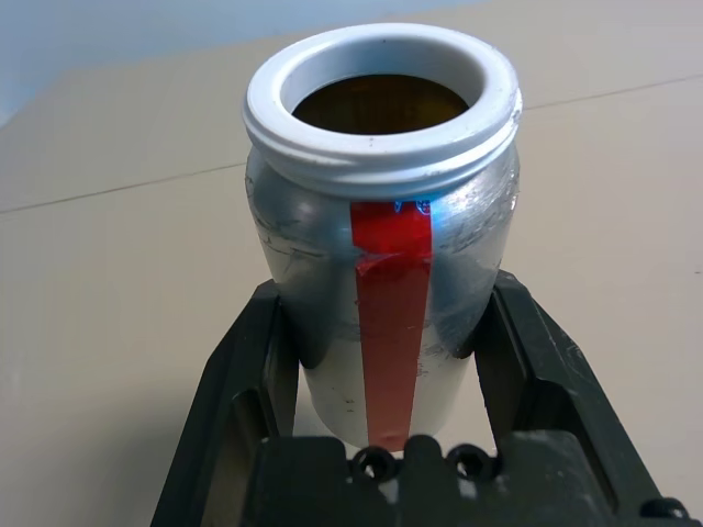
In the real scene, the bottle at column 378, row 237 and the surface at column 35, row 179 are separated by 48.0 centimetres, point to point.
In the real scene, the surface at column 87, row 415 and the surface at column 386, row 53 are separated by 21.7 centimetres, point to point.
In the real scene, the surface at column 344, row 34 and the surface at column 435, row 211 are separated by 4.1 centimetres, point to point.
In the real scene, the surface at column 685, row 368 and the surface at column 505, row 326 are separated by 17.5 centimetres, point to point.
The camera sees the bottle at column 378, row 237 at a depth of 7.0 centimetres.
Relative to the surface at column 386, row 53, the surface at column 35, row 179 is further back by 33.8 centimetres.
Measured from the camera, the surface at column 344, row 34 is 8.3 centimetres away.
